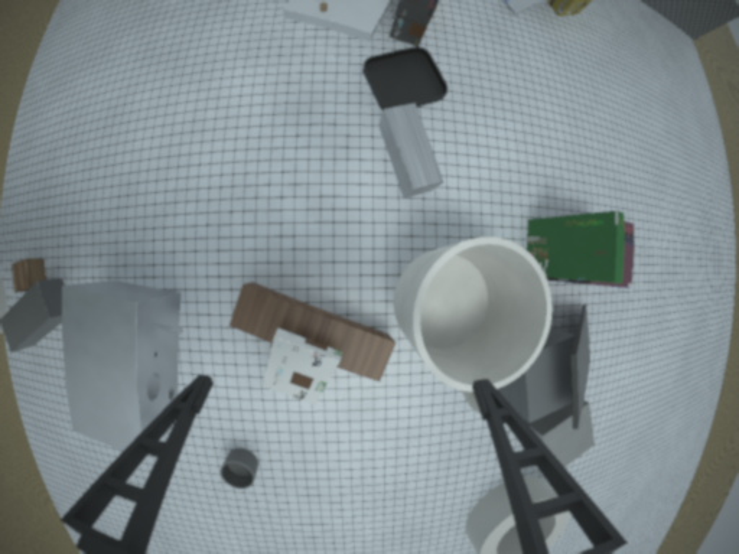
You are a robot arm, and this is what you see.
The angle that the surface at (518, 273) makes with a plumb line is 3 degrees.
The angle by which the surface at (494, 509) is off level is 90 degrees.
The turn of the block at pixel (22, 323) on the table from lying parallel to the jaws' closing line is 27 degrees.
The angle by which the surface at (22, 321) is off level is 0 degrees.
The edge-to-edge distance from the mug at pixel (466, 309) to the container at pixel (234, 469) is 17.8 centimetres.
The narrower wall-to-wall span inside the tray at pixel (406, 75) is 5.6 centimetres.
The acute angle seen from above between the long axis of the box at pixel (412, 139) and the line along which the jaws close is 72 degrees.
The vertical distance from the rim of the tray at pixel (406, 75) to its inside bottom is 0.8 centimetres.
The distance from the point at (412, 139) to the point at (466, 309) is 15.1 centimetres.
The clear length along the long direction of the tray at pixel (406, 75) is 6.4 centimetres.
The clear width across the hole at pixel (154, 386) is 2.3 centimetres.
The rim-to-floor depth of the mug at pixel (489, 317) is 8.4 centimetres.
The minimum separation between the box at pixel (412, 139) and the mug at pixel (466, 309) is 4.7 centimetres.
